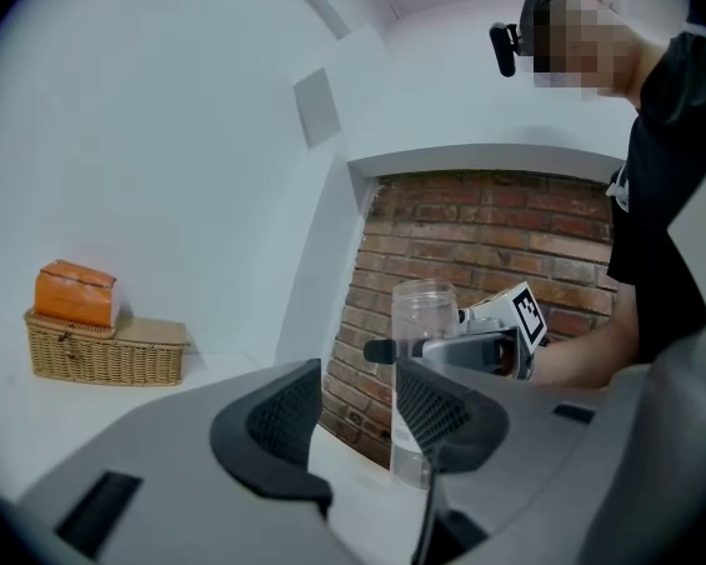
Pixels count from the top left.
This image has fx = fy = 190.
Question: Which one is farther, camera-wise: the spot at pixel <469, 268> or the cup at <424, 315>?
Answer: The spot at pixel <469, 268>

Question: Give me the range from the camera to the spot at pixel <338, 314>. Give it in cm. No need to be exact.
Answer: 60 cm

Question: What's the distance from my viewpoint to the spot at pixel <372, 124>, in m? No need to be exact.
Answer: 0.42 m

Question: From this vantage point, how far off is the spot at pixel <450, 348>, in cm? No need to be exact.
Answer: 12 cm

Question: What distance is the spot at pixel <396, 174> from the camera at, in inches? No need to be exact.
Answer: 23 in

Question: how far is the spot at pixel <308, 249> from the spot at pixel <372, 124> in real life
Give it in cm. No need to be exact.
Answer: 39 cm

